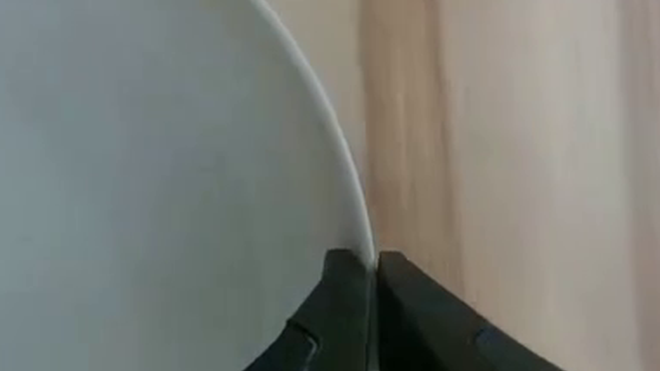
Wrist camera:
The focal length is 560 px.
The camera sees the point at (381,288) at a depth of 3.5 in.
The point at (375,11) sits 6.1 in from the camera.
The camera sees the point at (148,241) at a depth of 5.5 in.
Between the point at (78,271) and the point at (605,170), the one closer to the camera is the point at (78,271).
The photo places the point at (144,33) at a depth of 5.0 in.
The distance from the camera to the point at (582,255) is 6.2 in.
